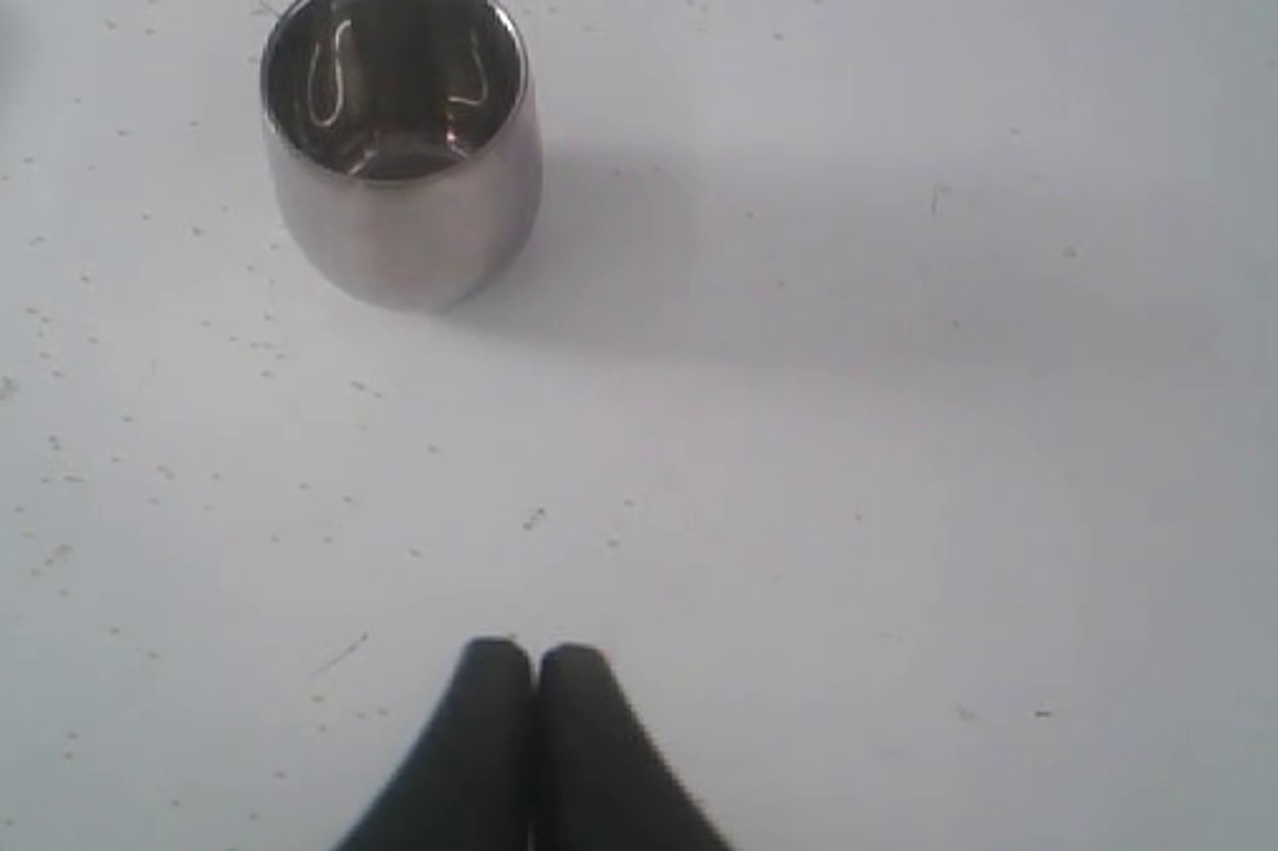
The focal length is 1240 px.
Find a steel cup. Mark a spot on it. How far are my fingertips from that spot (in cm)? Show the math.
Where the fingertips would meet: pixel (535, 763), depth ≈ 12.0 cm
Steel cup: pixel (397, 130), depth ≈ 36.7 cm
Ahead = object depth − fingertip depth = 36.7 − 12.0 = 24.7 cm
Right of the fingertips ≈ -4.2 cm
Down from the fingertips ≈ -12.1 cm
Distance = √(ahead² + right² + down²) = √(24.7² + (-4.2)² + (-12.1)²) = 27.8 cm
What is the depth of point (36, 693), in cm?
32.7
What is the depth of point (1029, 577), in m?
0.336
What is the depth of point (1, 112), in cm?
40.3
